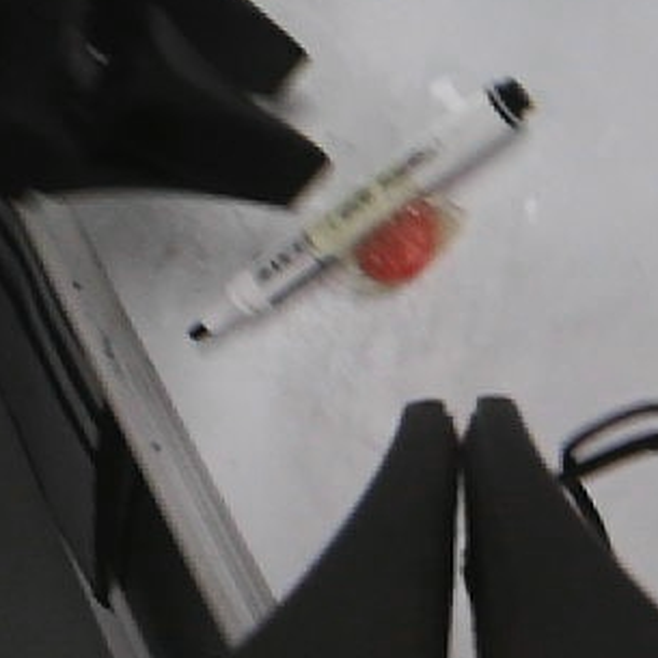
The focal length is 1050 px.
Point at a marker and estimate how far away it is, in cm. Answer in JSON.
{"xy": [490, 113], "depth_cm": 34.1}
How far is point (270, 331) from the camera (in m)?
0.360
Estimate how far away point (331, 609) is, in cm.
7.4
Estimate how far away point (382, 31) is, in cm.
37.2
